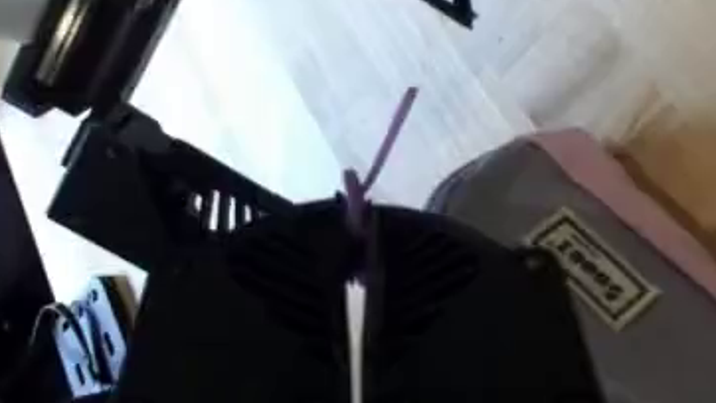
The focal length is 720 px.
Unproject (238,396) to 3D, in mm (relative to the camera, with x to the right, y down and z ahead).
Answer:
(-19, 31, 118)

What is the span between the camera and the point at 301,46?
0.378 meters

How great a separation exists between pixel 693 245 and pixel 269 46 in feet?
0.787

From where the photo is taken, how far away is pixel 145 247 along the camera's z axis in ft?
0.876

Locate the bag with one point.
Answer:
(697, 334)

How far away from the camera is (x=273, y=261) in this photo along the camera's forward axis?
0.490 feet

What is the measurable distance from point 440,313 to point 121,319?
0.375 metres

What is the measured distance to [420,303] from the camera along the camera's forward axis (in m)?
0.137

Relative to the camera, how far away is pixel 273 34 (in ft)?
1.279

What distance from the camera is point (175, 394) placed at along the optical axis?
118 millimetres

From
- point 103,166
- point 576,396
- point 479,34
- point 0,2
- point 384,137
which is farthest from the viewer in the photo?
point 384,137

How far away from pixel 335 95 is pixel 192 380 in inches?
10.11

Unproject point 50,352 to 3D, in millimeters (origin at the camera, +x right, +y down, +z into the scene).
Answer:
(-218, 107, 518)

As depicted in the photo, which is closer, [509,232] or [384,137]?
[509,232]

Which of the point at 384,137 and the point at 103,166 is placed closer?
the point at 103,166

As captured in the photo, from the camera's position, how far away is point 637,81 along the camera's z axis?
272 millimetres

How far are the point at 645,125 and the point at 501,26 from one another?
0.245 feet

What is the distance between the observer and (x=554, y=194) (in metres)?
0.232
